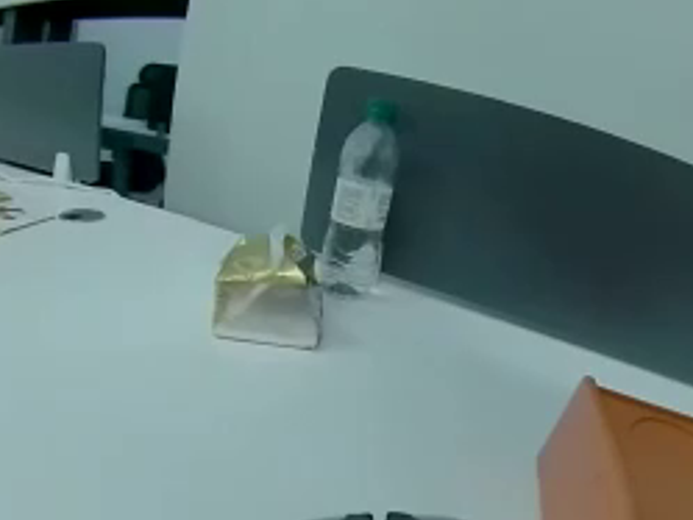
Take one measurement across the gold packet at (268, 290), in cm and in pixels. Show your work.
True size ≈ 8.8 cm
Opposite edges: (215, 290), (321, 290)
Size in the image = 321 − 215 = 106 px
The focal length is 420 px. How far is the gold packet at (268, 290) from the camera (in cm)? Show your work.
Distance = focal length × true size ÷ size in the image = 420 × 8.8 ÷ 106 = 34.9 cm
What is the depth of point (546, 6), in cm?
57.6
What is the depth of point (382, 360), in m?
0.382
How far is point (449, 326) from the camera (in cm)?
47.8
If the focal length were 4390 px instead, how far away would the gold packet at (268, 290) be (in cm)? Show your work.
Distance = focal length × true size ÷ size in the image = 4390 × 8.8 ÷ 106 = 364.5 cm
